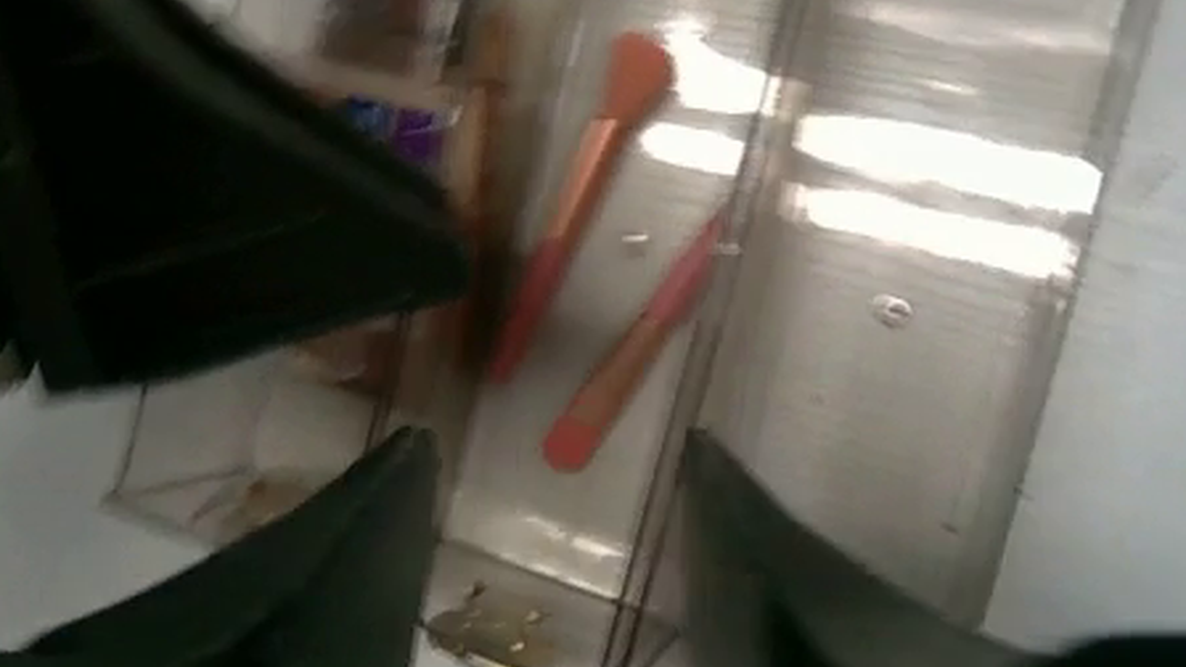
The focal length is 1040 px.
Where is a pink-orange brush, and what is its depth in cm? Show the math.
Location: (620, 371)
Edges: (555, 466), (720, 226)
Size in the image = √((720 - 555)² + (466 - 226)²) = 291 px
True size ≈ 9.0 cm
Depth = focal length · true size / size in the image = 1040 · 9.0 / 291 = 32.2 cm
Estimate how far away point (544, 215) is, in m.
0.33
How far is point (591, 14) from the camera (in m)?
0.32
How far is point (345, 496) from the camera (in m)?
0.11
